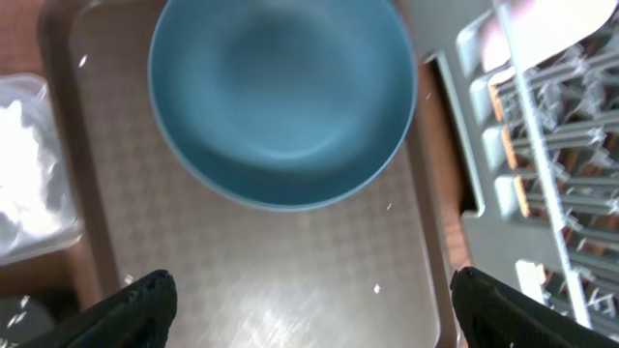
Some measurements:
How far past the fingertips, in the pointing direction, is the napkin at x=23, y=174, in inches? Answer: about 5.2 inches
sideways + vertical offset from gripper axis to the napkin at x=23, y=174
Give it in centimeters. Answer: 20.9 centimeters to the left, 2.7 centimeters down
